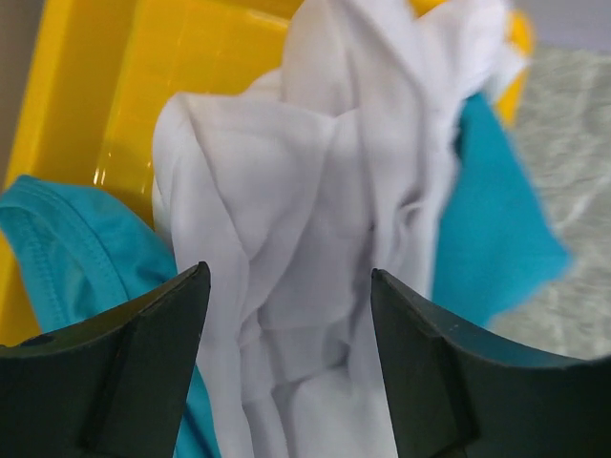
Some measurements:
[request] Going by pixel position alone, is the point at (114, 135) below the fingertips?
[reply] No
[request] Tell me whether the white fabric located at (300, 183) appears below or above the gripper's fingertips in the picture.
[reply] Above
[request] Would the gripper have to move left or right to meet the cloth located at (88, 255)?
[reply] Left
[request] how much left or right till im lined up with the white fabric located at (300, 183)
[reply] Right: 0.3 cm
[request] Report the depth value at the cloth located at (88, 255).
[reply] 17.9 cm
